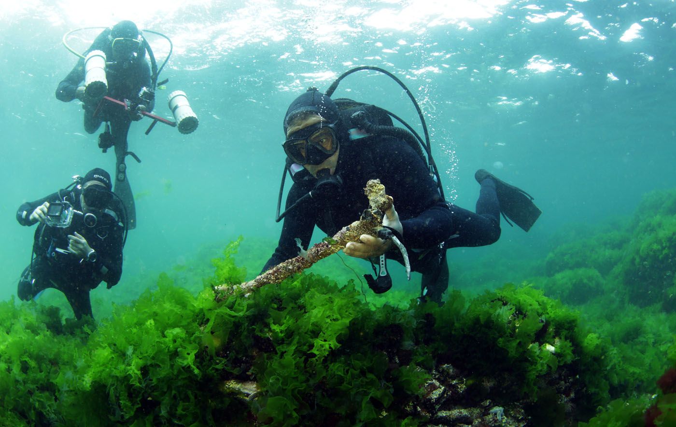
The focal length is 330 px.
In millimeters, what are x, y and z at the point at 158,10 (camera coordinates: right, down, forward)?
(-7900, -8929, 14641)

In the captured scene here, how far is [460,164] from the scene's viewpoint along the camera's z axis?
58.1 meters

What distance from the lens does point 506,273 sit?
18.3 meters

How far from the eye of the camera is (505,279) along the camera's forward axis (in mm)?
16672

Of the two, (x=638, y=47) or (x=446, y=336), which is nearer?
(x=446, y=336)

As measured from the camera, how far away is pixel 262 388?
6.29ft

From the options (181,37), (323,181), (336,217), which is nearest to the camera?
(323,181)

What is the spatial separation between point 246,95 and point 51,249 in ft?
68.0

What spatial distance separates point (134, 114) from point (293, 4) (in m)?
10.1

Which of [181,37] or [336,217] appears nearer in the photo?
[336,217]

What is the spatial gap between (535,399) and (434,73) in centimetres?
2111

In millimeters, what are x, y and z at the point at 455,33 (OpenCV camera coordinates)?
(5737, -8789, 16266)

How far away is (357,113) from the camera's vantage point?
3750 mm

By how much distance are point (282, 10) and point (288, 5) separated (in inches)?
15.7

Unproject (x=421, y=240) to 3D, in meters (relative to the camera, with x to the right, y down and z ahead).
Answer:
(0.69, 0.23, 2.78)

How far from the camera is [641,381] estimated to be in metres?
3.03

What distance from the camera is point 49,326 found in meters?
3.57

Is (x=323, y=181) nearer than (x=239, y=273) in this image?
No

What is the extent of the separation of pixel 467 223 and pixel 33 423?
4930 mm

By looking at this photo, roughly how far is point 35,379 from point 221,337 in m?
1.57

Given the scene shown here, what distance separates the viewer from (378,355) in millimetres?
2117

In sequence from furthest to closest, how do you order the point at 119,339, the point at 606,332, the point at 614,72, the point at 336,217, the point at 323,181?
the point at 614,72 → the point at 606,332 → the point at 336,217 → the point at 323,181 → the point at 119,339

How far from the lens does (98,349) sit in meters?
2.06
